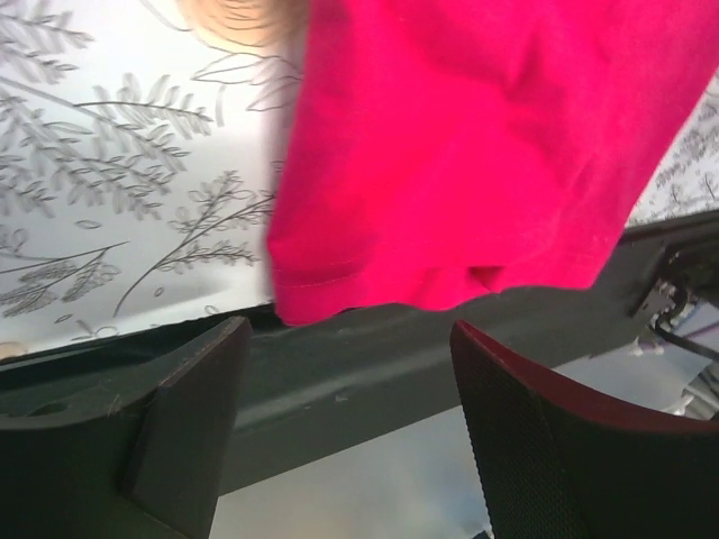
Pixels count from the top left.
depth at the spot at <242, 477>	248 millimetres
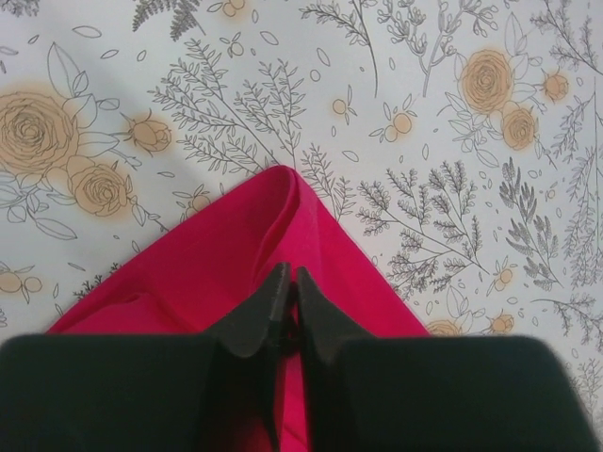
depth at the spot at <585, 321>	295 millimetres
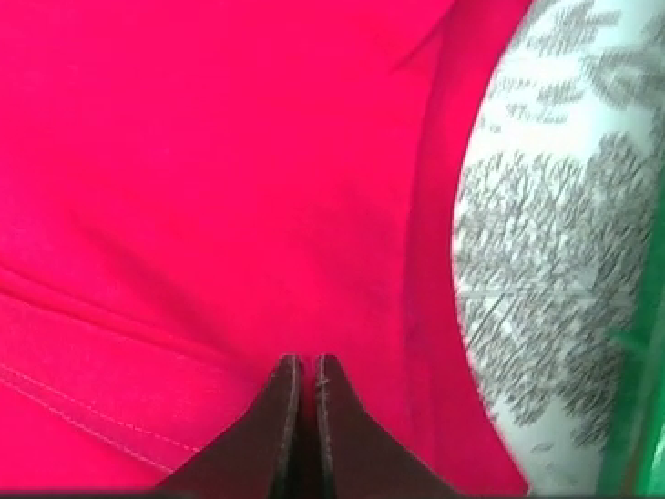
depth at the spot at <634, 252>	203 millimetres
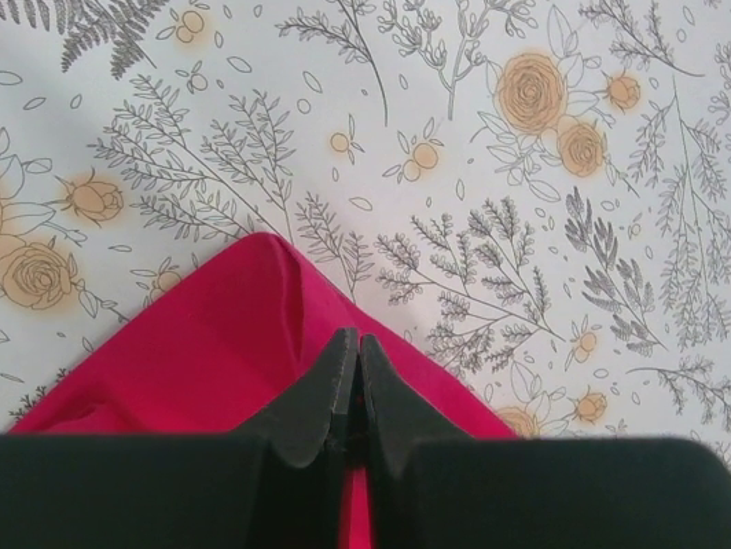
depth at the spot at <680, 165>	301 millimetres
